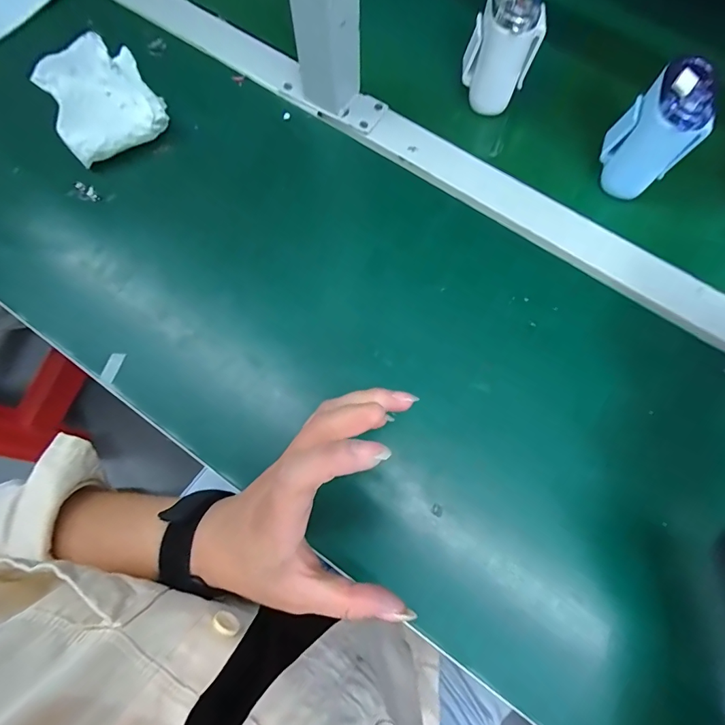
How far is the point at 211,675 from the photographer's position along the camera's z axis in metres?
0.20

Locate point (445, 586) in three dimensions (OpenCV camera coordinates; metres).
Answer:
(0.054, 0.146, 0.263)

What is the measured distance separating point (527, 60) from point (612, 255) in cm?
18.2

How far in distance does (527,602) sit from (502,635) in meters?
0.03

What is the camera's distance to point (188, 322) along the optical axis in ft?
1.03

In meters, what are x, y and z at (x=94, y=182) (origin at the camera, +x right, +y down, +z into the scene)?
(-0.233, -0.157, 0.355)

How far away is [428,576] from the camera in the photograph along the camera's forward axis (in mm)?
266

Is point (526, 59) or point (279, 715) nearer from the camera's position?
point (279, 715)

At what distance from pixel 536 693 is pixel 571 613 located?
2.01 inches

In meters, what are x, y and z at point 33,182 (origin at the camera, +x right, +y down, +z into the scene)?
(-0.352, -0.192, 0.436)

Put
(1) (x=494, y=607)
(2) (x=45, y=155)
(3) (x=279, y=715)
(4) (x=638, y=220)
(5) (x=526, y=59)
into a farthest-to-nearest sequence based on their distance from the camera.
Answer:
(2) (x=45, y=155), (4) (x=638, y=220), (5) (x=526, y=59), (1) (x=494, y=607), (3) (x=279, y=715)

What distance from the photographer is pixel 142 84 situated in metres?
0.35

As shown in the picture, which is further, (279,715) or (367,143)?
(367,143)

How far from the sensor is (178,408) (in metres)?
0.30

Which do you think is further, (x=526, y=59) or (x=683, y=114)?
(x=526, y=59)

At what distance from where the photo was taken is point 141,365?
1.016ft

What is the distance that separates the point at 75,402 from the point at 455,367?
103.5cm

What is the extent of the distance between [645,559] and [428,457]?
0.528 ft

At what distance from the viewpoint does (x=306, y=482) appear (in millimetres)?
178

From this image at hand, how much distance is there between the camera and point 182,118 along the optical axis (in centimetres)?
37.9

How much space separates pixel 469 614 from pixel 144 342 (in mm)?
299

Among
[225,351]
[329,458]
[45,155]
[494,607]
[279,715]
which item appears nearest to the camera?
[329,458]

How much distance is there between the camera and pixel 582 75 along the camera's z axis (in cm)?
39.5
